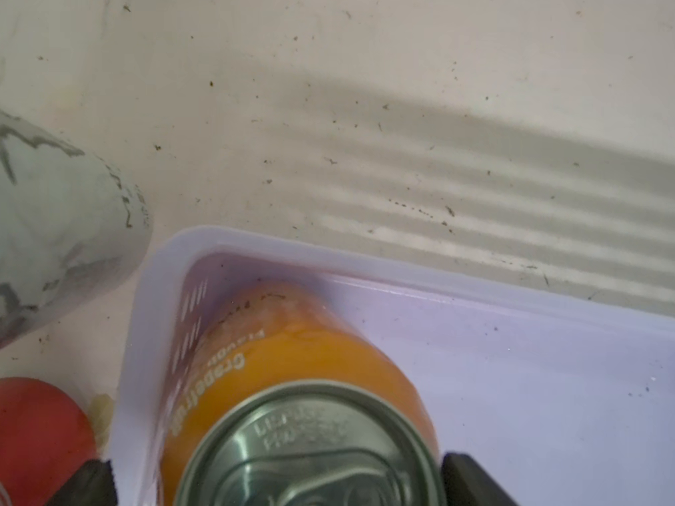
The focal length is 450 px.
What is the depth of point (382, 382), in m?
0.095
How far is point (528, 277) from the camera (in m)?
0.214
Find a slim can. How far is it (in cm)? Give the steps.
Position in the image: (299, 463)
Edges: (161, 461), (438, 461)
Apparent size = 438 - 161 = 277 px
Real size ≈ 5.6 cm
Depth = focal length × real size / apparent size = 450 × 5.6 / 277 = 9.1 cm
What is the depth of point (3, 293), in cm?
7.6
